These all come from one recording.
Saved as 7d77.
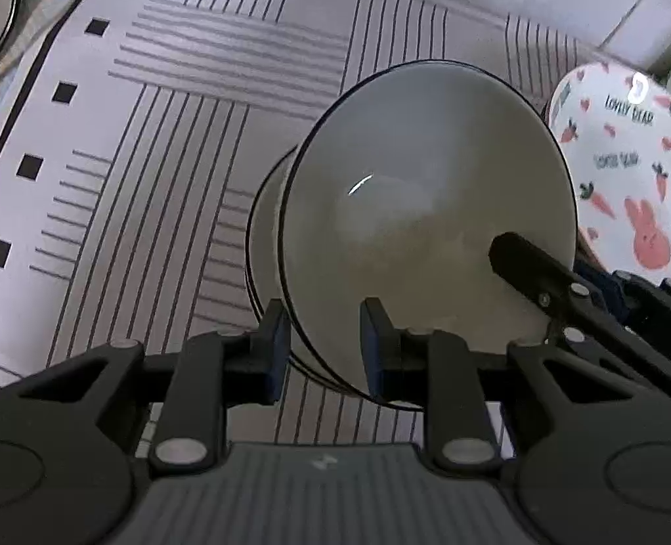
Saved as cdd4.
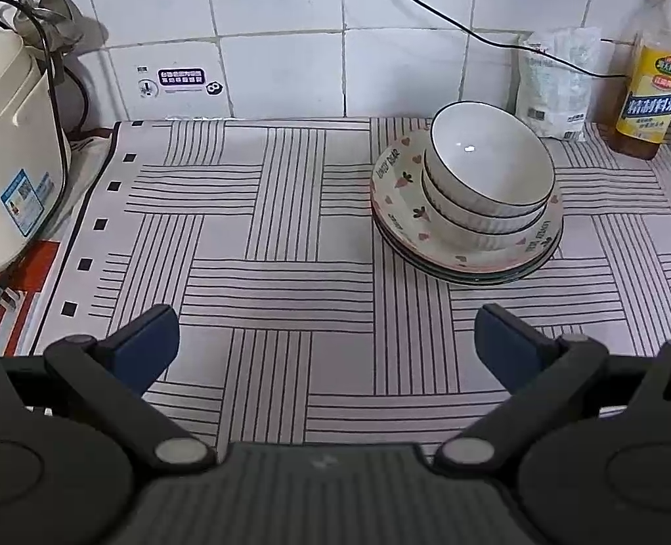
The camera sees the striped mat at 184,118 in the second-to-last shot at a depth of 283 mm.
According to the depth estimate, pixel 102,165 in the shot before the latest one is 264 mm from the camera.
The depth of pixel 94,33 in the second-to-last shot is 281 mm.
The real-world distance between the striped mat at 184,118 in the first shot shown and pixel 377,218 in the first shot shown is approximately 170 mm.
